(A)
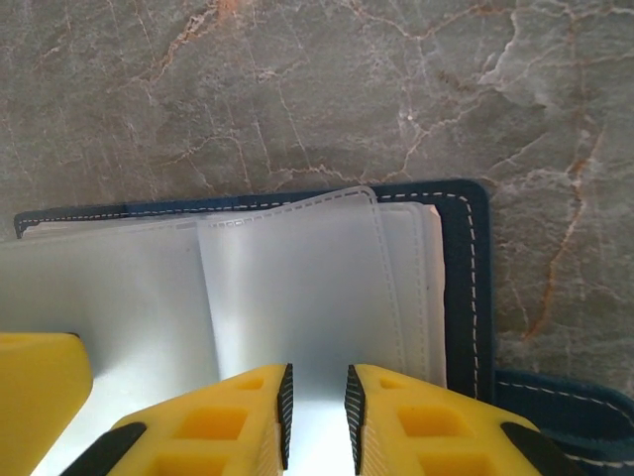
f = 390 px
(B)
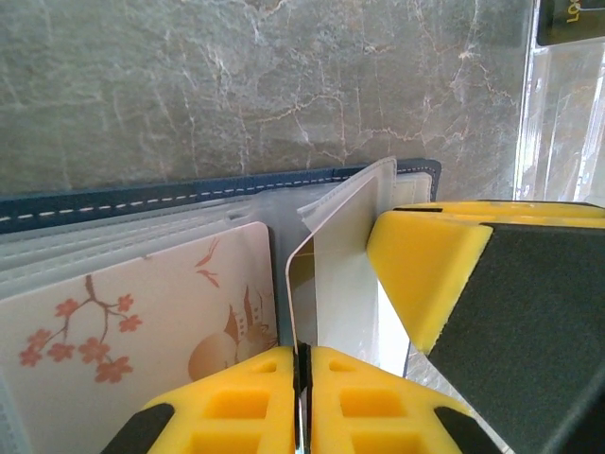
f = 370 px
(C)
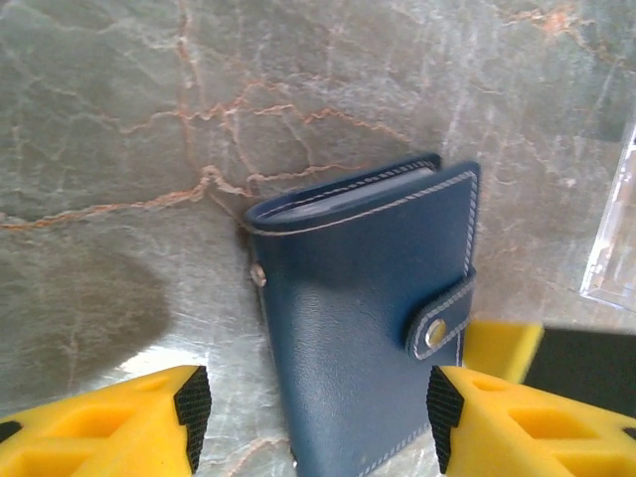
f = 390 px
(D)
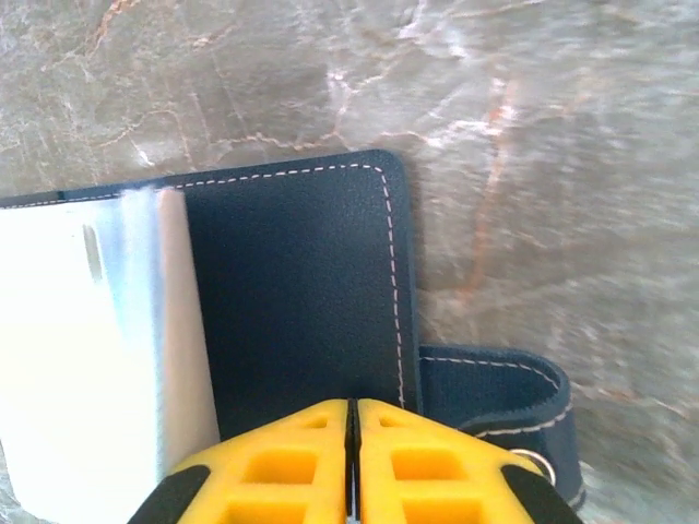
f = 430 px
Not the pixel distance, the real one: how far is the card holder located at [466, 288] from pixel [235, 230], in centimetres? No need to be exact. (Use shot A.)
6
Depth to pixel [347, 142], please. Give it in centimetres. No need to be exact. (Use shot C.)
11
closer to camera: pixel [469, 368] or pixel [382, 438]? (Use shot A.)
pixel [382, 438]
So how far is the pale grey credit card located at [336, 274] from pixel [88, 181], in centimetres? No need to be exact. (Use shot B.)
7
